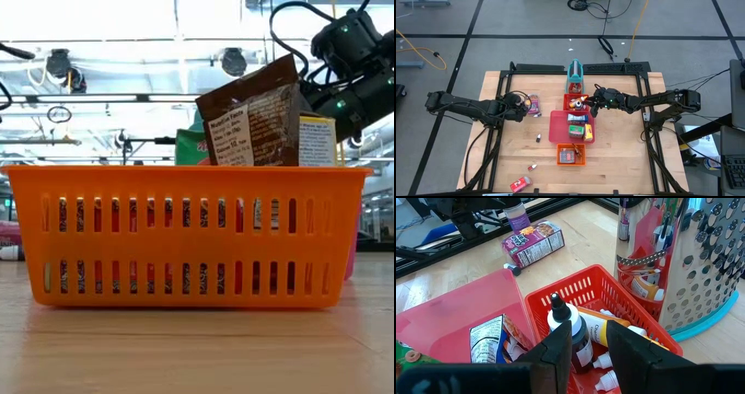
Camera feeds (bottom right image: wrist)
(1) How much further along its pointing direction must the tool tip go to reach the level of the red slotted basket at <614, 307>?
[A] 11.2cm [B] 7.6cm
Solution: A
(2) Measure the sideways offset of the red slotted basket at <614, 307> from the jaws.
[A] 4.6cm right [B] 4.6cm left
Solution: A
